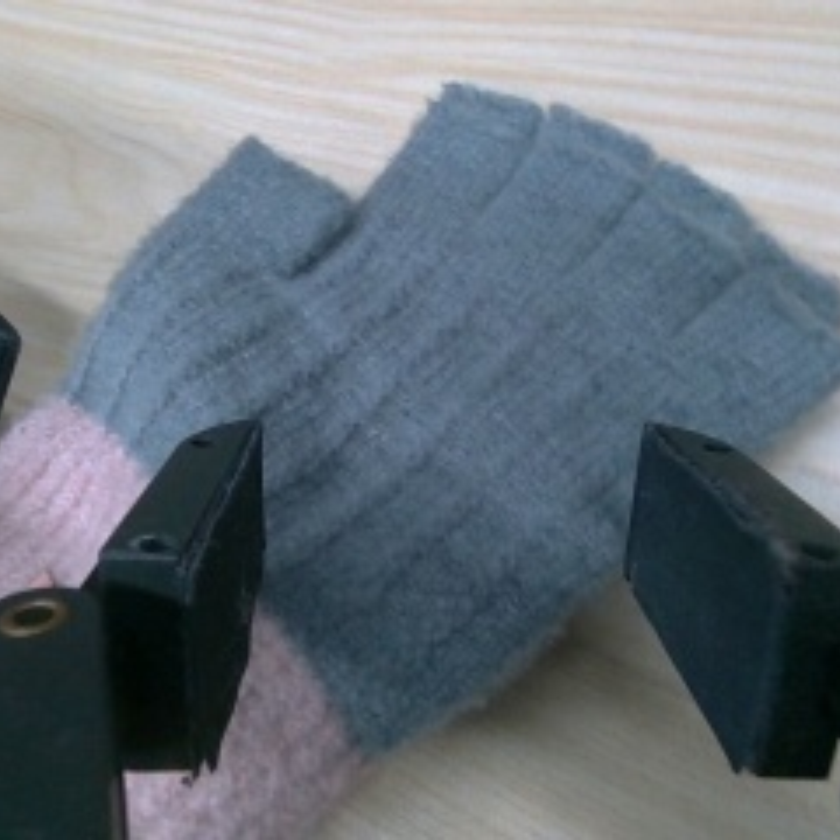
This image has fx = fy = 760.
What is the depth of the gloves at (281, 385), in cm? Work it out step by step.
True size ≈ 10.5 cm
Edges: (148, 235), (526, 662)
Apparent size = √((526 − 148)² + (662 − 235)²) = 570 px
Distance from the camera = focal length × true size ÷ apparent size = 760 × 10.5 ÷ 570 = 14.0 cm
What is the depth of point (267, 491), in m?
0.126
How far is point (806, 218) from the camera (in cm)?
14.4
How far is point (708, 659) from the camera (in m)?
0.079
